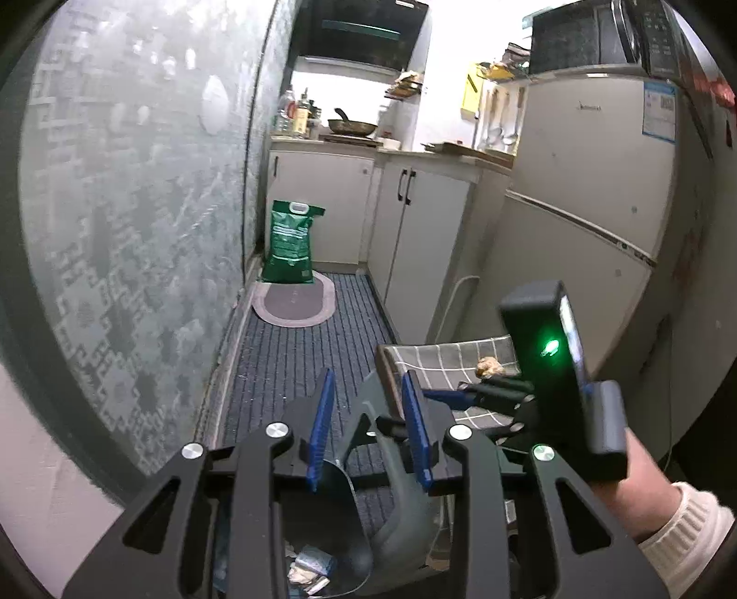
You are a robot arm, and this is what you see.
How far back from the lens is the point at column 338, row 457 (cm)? Around 49.6 centimetres
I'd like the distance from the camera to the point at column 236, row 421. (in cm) Around 69.3 centimetres
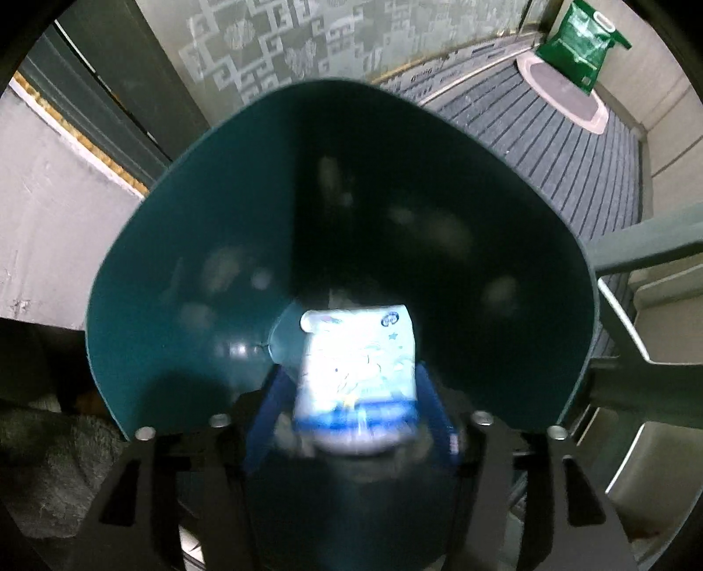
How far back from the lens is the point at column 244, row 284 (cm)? Around 25.3 centimetres
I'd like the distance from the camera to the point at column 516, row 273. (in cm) Around 15.1 centimetres
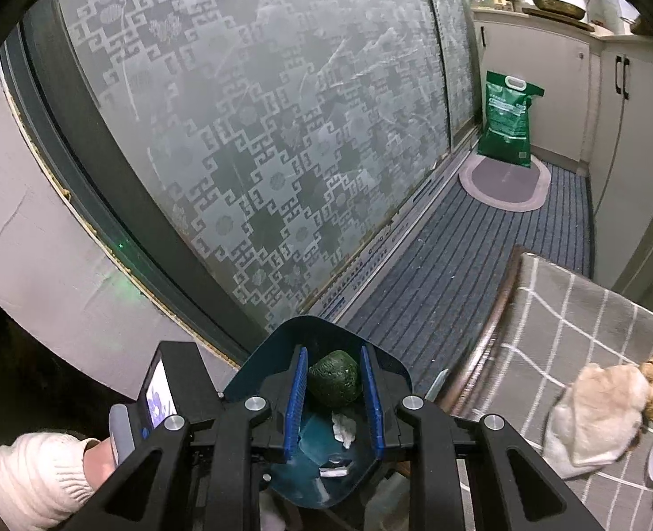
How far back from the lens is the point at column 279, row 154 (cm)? Around 39.7 centimetres
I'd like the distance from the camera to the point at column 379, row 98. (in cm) Around 50.9 centimetres
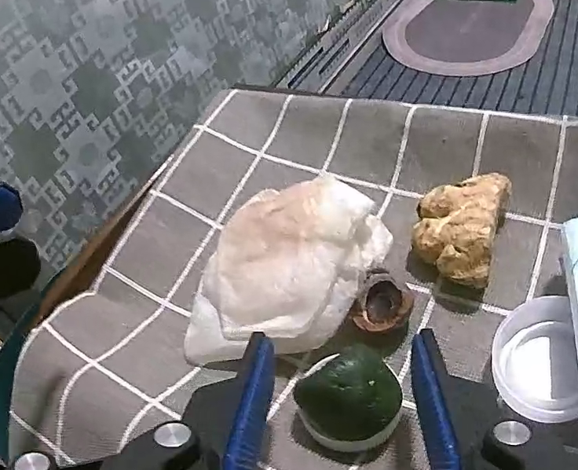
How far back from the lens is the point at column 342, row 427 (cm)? Around 12.5 centimetres
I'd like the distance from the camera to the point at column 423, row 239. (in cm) Around 16.3 centimetres
